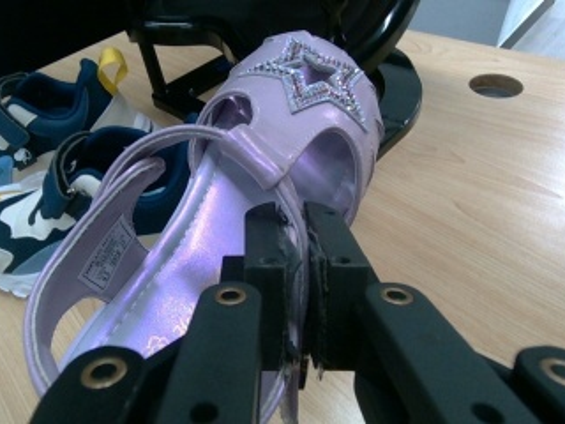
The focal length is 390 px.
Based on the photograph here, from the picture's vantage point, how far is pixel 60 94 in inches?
13.32

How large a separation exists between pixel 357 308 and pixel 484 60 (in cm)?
46.5

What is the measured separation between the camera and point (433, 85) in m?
0.420

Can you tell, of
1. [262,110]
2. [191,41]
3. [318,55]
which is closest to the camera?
[262,110]

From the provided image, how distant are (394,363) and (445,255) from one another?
23.1 cm

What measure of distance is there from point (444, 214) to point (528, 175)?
8.3 centimetres

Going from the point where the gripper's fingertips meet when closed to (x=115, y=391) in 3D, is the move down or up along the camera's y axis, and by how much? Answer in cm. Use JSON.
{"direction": "down", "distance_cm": 1.8}

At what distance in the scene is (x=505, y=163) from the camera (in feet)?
1.075

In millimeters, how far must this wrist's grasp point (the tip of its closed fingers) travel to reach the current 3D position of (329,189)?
37

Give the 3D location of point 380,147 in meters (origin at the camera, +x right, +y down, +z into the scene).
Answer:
(0.085, -0.056, 0.342)

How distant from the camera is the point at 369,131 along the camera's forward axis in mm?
145

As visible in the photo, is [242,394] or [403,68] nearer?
[242,394]

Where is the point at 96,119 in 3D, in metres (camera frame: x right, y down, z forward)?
(-0.154, -0.077, 0.307)

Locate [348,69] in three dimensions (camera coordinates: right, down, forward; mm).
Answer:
(25, -53, 145)

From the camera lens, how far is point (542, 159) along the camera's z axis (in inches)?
12.88

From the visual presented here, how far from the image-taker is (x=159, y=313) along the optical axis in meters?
0.100

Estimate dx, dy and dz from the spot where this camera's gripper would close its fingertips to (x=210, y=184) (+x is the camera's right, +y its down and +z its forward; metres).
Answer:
(-0.025, -0.015, 0.013)

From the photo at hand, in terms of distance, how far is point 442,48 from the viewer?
47.3 cm

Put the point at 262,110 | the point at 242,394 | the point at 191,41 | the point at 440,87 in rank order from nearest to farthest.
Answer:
the point at 242,394
the point at 262,110
the point at 191,41
the point at 440,87

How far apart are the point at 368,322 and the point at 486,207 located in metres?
0.265

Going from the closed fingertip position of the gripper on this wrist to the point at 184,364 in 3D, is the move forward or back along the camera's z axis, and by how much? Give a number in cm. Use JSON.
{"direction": "back", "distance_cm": 5.9}

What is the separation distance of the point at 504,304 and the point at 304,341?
205 mm

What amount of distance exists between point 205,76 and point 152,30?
130mm

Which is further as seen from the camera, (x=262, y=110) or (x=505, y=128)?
(x=505, y=128)

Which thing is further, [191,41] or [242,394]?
[191,41]

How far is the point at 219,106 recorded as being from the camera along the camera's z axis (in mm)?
149

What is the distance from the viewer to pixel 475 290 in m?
0.250
